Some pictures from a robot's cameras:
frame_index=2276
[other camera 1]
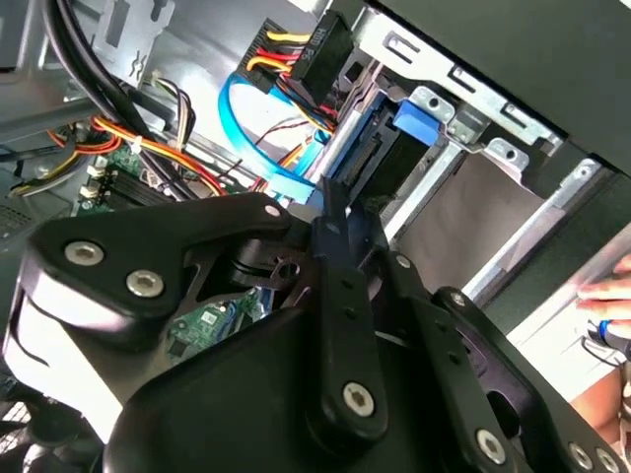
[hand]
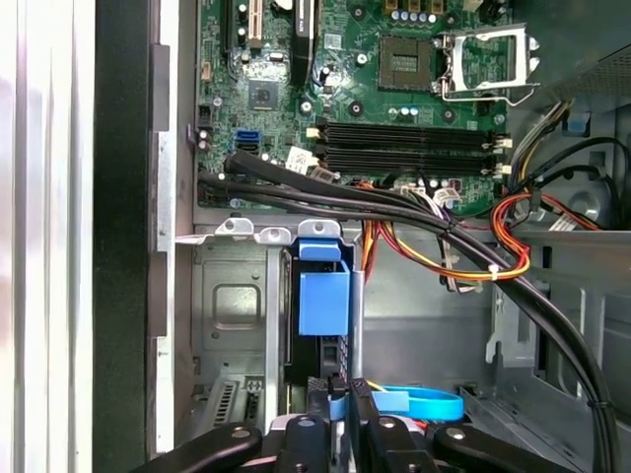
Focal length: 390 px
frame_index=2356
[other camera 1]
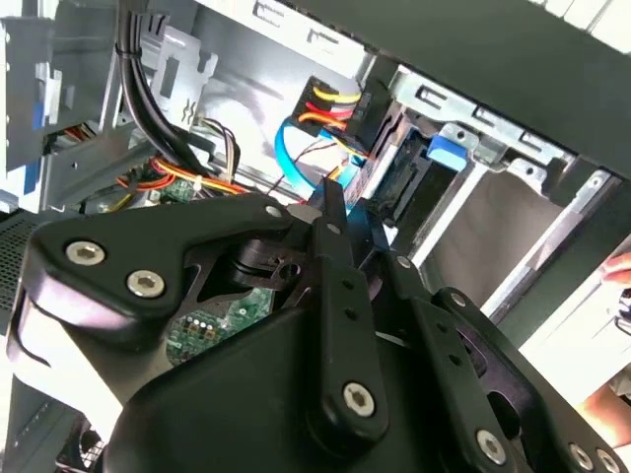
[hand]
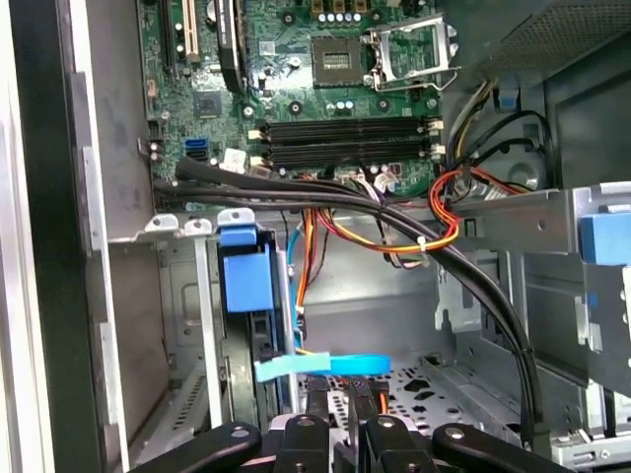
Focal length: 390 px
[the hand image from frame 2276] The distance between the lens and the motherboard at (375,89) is 30.4 centimeters.
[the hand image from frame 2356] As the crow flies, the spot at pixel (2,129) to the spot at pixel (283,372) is 31.9 centimeters.
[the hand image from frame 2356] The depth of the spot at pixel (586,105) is 31.3 centimeters.
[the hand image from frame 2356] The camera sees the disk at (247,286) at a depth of 18.3 centimeters.
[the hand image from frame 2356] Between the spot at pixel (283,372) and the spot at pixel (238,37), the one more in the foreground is the spot at pixel (283,372).
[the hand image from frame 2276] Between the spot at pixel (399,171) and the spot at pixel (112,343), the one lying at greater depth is the spot at pixel (399,171).
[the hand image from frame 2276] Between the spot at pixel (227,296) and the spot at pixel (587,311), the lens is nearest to the spot at pixel (587,311).
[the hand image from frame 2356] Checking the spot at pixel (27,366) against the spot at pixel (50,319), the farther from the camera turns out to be the spot at pixel (27,366).
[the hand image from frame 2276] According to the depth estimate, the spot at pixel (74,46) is 29.6 centimeters from the camera.
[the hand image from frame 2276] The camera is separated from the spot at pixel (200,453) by 9.3 centimeters.
